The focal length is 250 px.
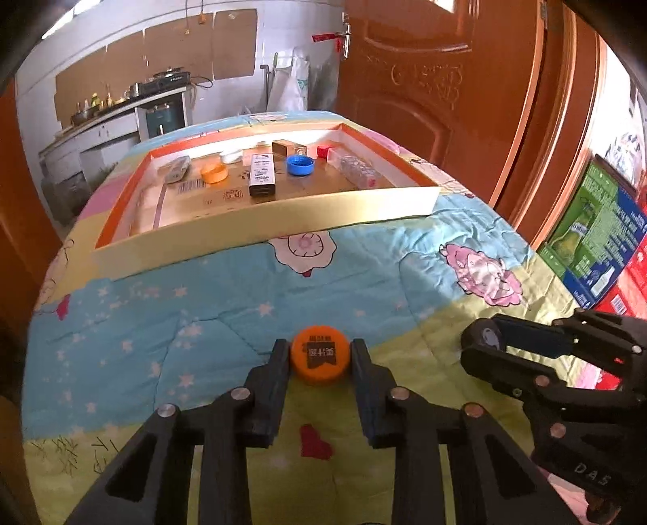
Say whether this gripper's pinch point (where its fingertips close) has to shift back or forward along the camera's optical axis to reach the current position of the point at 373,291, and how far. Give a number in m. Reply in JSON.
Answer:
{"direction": "forward", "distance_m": 0.026}

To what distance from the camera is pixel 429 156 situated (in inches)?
23.97

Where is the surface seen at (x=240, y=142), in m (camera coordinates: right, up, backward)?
(-0.117, 0.203, -0.305)

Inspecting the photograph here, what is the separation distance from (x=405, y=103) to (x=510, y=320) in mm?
766

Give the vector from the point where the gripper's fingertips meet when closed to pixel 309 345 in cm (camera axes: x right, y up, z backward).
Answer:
(-0.5, 0.4, 1.4)

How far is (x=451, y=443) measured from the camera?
63 mm

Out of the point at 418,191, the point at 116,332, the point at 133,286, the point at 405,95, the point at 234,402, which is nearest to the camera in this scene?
the point at 234,402

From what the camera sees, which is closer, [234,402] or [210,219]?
[234,402]

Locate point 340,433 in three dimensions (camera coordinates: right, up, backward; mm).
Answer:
(9, -71, -101)

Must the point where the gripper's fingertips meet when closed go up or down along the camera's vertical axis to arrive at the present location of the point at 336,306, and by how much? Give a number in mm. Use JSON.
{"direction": "up", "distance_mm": 20}

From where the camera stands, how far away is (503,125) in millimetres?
357

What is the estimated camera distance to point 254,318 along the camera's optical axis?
13.9 cm

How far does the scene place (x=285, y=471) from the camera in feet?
0.28

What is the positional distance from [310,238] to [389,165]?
6.27 inches

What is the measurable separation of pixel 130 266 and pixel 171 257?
0.04 metres

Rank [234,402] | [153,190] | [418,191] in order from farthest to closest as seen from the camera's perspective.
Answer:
[153,190] > [418,191] > [234,402]

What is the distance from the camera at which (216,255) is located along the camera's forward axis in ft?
0.55

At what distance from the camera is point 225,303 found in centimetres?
14.4

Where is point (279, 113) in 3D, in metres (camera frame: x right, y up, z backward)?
(-0.107, 0.434, -0.525)

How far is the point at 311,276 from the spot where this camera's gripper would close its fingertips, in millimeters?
50

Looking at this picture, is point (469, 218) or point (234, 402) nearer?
point (234, 402)

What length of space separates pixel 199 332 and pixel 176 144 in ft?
0.96

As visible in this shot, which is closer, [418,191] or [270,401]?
[270,401]

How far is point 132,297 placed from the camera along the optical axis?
138 millimetres

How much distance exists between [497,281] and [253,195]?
0.763 feet

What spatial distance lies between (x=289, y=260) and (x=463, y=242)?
15.9 centimetres

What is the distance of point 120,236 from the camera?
16.3 centimetres
